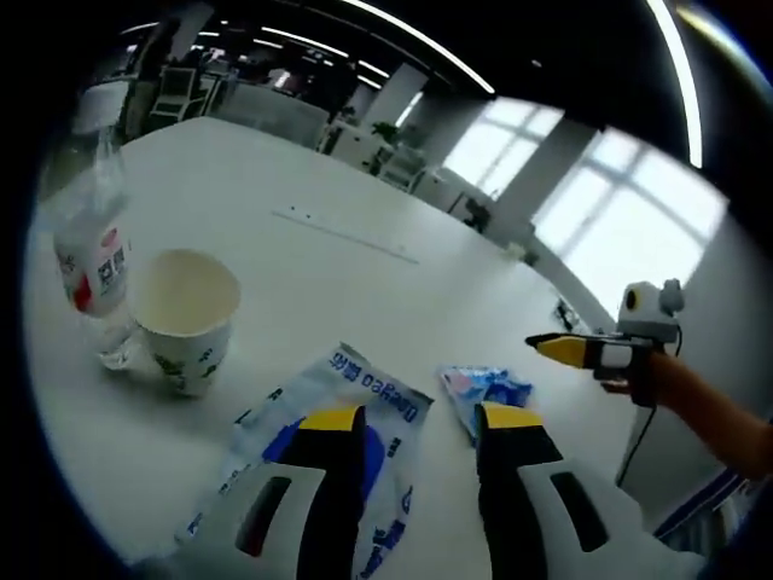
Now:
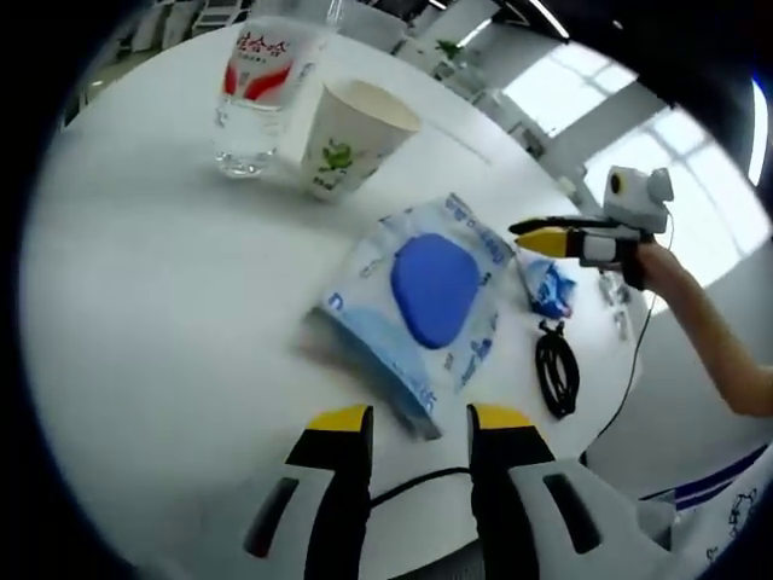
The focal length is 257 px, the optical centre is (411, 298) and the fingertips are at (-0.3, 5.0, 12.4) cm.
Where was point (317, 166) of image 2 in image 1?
[161, 369]
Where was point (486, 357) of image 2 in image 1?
[397, 542]
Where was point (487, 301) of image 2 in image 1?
[395, 475]
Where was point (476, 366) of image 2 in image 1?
[383, 557]
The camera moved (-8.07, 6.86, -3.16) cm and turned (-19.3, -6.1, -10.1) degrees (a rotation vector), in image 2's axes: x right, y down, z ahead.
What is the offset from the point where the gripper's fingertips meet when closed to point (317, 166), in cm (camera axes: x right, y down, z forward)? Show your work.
Match in image 1: (161, 369)
Lens distortion: too large to triangulate
Estimated depth ≈ 14.6 cm
Right of the camera ≈ -6.3 cm
Down from the camera ≈ -8.8 cm
Offset = (right, down, depth) - fingertips = (-6.3, -8.8, 14.6) - (-0.3, 5.0, 12.4) = (-6.0, -13.8, 2.2) cm
Between the fingers? no
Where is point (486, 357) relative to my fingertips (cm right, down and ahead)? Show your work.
Match in image 1: (397, 542)
Lens distortion: too large to triangulate
Estimated depth ≈ 20.7 cm
Right of the camera ≈ 6.3 cm
Down from the camera ≈ 5.0 cm
Offset = (right, down, depth) - fingertips = (6.3, 5.0, 20.7) - (-0.3, 5.0, 12.4) = (6.6, 0.0, 8.3) cm
Between the fingers? no
